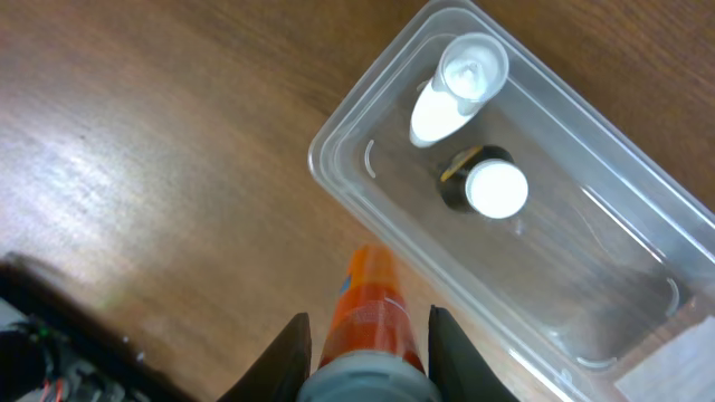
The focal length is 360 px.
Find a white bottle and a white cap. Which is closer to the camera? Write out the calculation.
White bottle: pixel (467, 82), depth ≈ 16.1 cm
White cap: pixel (495, 185), depth ≈ 19.1 cm
Comparison: 16.1 < 19.1
Closer: white bottle
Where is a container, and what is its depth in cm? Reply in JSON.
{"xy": [582, 275], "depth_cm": 30.5}
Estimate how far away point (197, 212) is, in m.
0.34
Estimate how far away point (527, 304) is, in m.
0.31
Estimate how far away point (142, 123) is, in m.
0.34
